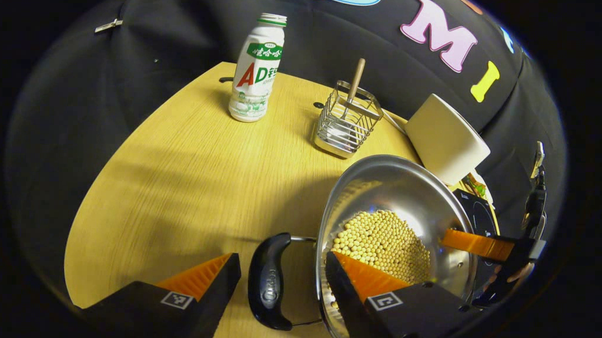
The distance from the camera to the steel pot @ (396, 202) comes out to 9.9 inches.
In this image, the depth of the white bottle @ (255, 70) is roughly 8.3 inches.
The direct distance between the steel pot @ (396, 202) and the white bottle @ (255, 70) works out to 11.3 inches.
